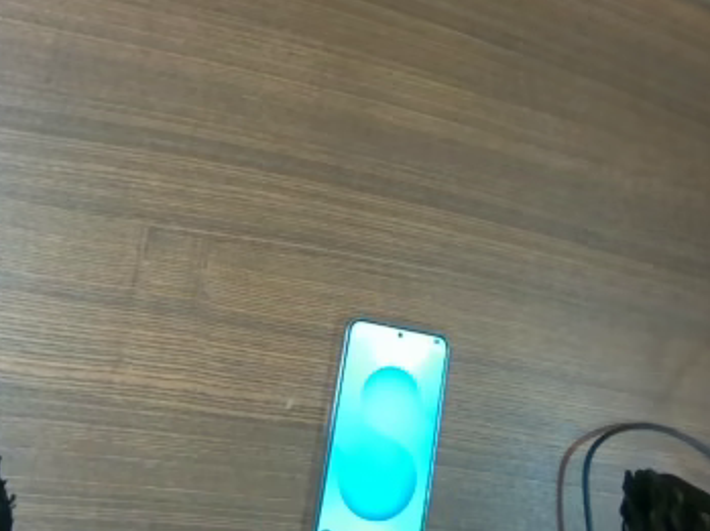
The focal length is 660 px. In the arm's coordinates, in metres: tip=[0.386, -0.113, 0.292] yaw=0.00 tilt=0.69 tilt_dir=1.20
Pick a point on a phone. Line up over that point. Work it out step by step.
Phone: pixel (379, 464)
Spot straight below the gripper: (176, 415)
Gap right in the picture ~ 0.124 m
Gap up in the picture ~ -0.030 m
Picture right, in the arm's axes = (cos(yaw), sin(yaw)) = (cos(0.00), sin(0.00)) = (1.000, 0.000)
Picture up, in the arm's axes = (-sin(yaw), cos(yaw)) = (0.000, 1.000)
Move = gap right * picture right + gap up * picture up = 0.124 * (1.000, 0.000) + (-0.030) * (0.000, 1.000) = (0.124, -0.030) m
Target = tip + move = (0.386, -0.113) + (0.124, -0.030) = (0.510, -0.143) m
Length of the move = sqrt(0.124**2 + (-0.030)**2) = 0.128 m
Lined up to begin with (within 0.02 m)? 0.128 >= 0.02, so no
